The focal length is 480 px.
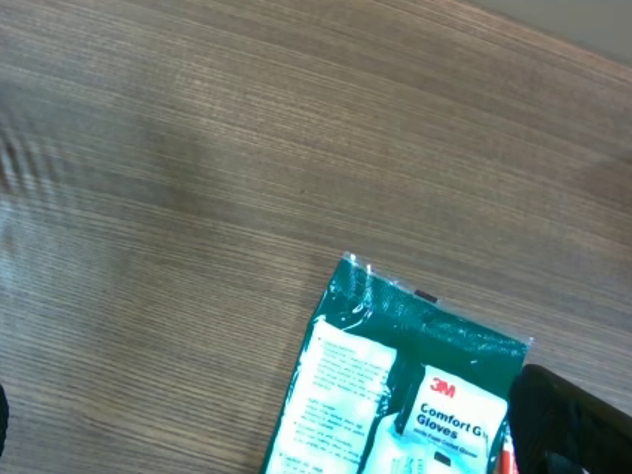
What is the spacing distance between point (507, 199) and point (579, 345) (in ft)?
0.366

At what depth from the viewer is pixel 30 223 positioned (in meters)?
0.274

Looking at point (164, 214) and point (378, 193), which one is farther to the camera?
point (378, 193)

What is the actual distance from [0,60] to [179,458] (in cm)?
27.7

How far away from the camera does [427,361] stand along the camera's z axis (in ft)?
1.003

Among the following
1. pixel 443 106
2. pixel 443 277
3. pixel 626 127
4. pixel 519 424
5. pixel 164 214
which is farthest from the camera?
pixel 626 127

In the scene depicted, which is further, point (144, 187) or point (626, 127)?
point (626, 127)

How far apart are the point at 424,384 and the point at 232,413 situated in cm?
11.6

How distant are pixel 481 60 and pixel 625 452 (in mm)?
380

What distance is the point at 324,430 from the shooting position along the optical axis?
0.920ft

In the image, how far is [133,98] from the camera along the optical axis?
312mm

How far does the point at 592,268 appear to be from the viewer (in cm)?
37.8

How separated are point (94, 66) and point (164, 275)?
6.04 inches

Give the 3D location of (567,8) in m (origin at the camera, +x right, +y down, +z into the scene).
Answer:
(0.198, -0.183, 0.403)

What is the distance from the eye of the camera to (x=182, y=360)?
279mm

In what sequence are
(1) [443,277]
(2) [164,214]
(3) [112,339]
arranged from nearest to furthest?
(3) [112,339]
(2) [164,214]
(1) [443,277]

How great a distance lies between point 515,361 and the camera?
325 millimetres

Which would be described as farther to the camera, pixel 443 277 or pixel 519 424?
pixel 443 277

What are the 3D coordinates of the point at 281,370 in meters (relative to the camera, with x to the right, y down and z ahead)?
(-0.022, 0.081, 0.295)

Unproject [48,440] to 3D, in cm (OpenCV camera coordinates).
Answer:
(-14.6, 11.1, 24.8)

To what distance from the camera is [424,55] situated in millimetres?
387

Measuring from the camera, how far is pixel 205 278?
0.296 metres

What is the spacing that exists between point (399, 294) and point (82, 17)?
0.946 feet
